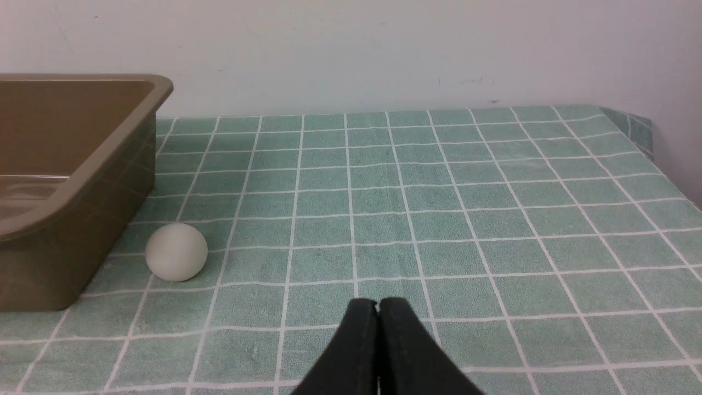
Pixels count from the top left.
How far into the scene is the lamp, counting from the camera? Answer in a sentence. I don't see the lamp anywhere in the frame.
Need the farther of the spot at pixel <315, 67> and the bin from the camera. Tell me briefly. The spot at pixel <315, 67>, I'd say.
